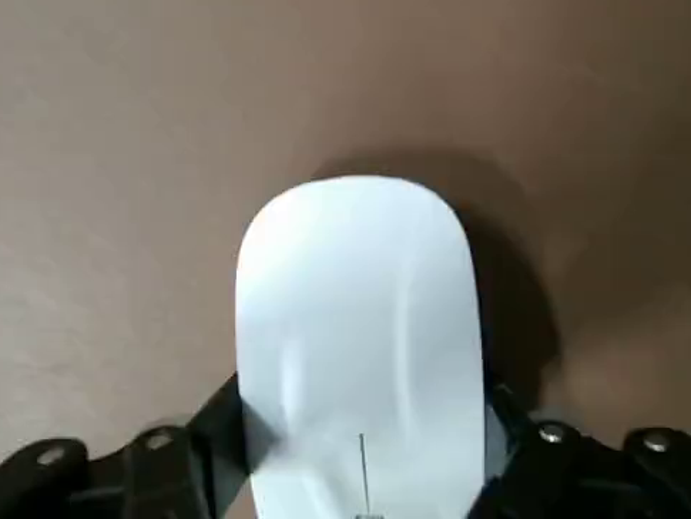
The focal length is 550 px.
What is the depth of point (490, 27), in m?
0.14
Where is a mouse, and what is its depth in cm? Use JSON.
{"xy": [359, 322], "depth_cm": 13.4}
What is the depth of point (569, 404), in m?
0.15
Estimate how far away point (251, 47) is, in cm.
13.9
